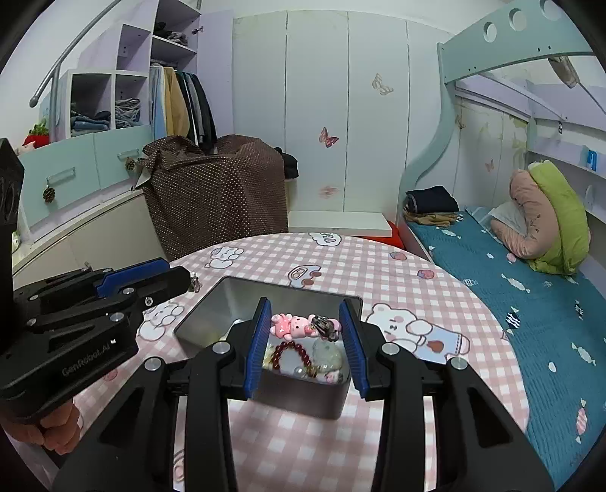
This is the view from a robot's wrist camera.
[INFO] true distance the spot at (316,443) to the spot at (393,311) (mm): 190
[INFO] the spot at (338,61) depth (mm): 1115
[INFO] depth at the spot at (200,336) (mm): 196
[INFO] camera depth of the spot at (393,311) (mm): 276
[INFO] nearer the camera, the spot at (316,443) or the spot at (276,220): spot at (316,443)
[INFO] estimated depth of the spot at (474,359) (mm): 185
